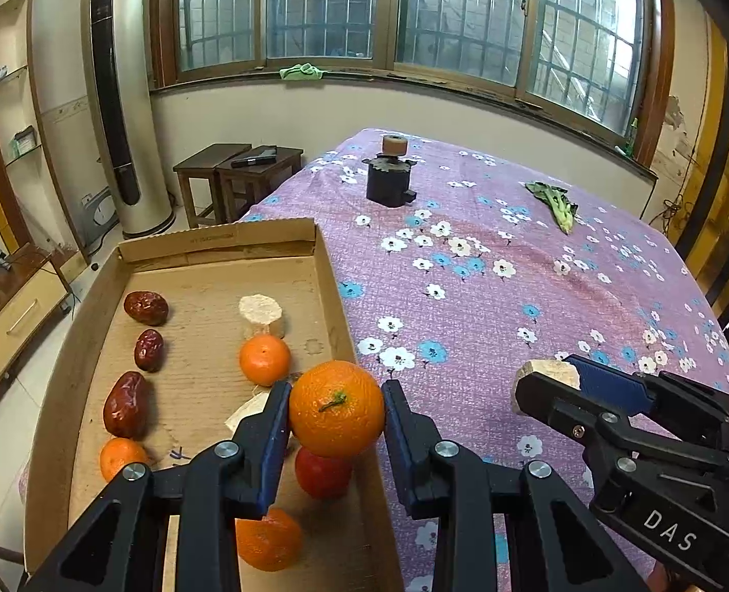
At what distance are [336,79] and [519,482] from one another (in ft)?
4.98

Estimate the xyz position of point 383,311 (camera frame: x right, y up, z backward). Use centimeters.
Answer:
(1.6, -1.3, -27.4)

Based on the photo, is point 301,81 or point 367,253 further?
point 301,81

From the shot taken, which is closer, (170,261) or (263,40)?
(170,261)

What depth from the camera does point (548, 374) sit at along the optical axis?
0.13m

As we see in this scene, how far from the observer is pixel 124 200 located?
1.38m

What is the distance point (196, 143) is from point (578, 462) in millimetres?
2032

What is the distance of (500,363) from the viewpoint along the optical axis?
0.802 ft

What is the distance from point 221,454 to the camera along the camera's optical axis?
0.07 m

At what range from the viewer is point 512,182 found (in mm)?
576

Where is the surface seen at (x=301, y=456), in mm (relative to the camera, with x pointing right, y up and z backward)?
(-31, -82, -144)

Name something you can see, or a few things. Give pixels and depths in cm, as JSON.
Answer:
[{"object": "leafy green vegetable", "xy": [554, 204], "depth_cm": 48.5}, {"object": "cardboard tray", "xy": [197, 240], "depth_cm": 26.0}, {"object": "cork knob", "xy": [395, 147], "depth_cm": 38.3}, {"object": "red fruit", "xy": [323, 475], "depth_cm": 13.6}, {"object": "tall air conditioner", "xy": [117, 104], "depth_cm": 100.7}]

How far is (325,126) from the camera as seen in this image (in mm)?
1340

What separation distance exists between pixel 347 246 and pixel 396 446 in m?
0.27

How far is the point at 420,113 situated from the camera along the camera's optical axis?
1205 mm

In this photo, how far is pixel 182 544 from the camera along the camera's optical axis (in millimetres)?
40

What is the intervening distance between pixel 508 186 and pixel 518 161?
856 millimetres

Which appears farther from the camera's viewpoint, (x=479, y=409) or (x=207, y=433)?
(x=479, y=409)
